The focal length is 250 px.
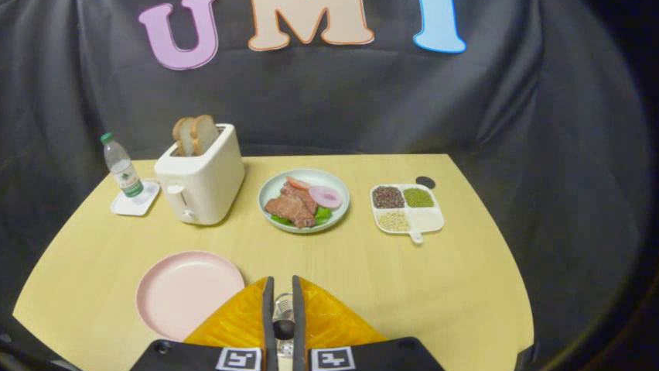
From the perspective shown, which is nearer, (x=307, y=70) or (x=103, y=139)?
(x=103, y=139)

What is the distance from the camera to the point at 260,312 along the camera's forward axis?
0.322 feet

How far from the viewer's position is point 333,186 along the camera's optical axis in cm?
60.9

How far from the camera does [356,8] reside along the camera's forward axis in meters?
0.537

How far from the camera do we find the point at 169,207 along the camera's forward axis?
21.22 inches

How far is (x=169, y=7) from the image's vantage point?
0.467 meters

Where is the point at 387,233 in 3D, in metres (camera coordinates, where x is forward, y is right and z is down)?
(0.513, 0.123, 0.114)

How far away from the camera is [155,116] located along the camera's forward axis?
704mm

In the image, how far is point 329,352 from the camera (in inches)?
2.68

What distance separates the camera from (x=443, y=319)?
1.134 feet

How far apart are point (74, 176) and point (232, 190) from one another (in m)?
0.756

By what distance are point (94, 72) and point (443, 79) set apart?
46.94 inches

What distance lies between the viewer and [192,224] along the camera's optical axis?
1.651ft

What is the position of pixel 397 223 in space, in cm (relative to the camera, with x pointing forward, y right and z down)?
(51.3, 14.5, 9.0)

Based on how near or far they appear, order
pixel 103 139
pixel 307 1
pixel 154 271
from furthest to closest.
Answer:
1. pixel 307 1
2. pixel 103 139
3. pixel 154 271

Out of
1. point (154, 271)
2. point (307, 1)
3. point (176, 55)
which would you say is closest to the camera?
point (154, 271)

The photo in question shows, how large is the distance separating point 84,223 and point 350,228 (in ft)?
2.354

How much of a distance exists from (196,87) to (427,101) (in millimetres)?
727

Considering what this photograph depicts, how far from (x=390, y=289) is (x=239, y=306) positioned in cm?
36.8

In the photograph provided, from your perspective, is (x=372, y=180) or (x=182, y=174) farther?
(x=372, y=180)

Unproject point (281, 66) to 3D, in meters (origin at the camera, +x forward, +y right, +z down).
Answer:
(0.647, -0.124, -0.395)

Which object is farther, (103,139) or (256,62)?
(256,62)

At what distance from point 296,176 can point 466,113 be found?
1.955ft
